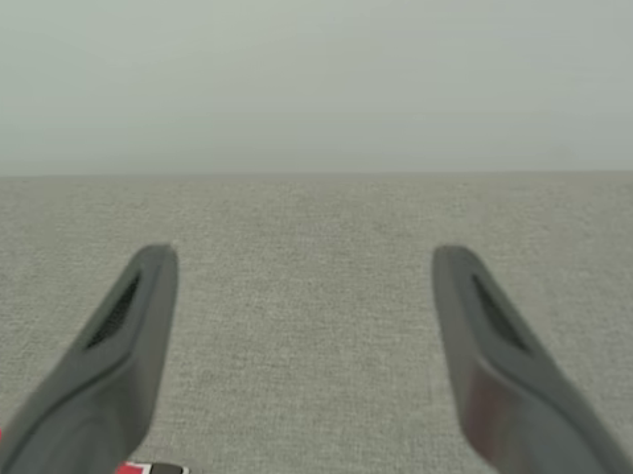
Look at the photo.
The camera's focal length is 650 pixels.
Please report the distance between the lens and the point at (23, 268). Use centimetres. 40.1 cm.
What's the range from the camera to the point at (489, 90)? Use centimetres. 62.3 cm.
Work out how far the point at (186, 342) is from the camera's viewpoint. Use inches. 13.1 in.
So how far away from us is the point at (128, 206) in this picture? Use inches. 18.5 in.
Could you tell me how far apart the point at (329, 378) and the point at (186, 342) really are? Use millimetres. 78 mm.
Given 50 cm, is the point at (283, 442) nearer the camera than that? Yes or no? Yes.
